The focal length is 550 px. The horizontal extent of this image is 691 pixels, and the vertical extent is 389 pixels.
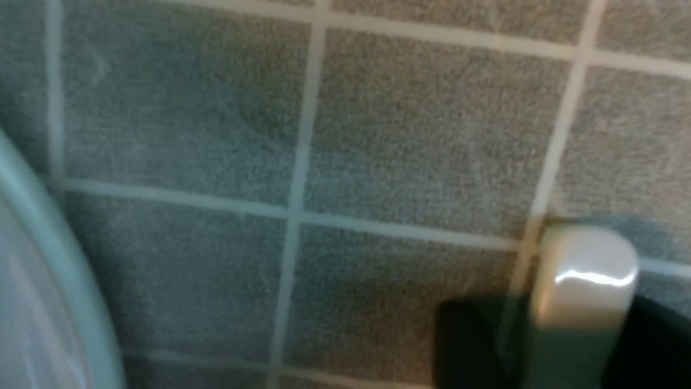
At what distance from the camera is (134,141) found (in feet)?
0.36

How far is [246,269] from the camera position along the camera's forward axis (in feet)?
0.39

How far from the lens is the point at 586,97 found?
4.05 inches

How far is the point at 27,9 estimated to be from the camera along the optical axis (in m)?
0.10

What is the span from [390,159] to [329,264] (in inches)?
1.02

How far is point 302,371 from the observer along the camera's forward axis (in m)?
0.13

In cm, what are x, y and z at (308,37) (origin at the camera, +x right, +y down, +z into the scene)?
(-0.7, -2.9, 10.1)

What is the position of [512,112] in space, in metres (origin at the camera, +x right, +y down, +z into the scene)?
(0.031, -0.015, 0.104)

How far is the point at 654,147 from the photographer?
0.10 meters

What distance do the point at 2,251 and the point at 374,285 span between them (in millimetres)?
73

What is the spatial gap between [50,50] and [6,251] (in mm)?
39

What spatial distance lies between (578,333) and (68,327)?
0.10 m

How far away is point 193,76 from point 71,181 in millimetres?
33

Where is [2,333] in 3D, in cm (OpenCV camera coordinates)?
(-7.0, 2.8, 11.3)

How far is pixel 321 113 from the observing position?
0.11m

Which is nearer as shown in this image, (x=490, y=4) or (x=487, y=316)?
(x=490, y=4)

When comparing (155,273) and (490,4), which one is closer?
(490,4)

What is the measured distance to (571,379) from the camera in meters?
0.11

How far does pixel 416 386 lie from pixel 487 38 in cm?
7.6

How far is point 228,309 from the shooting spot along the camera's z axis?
0.396ft
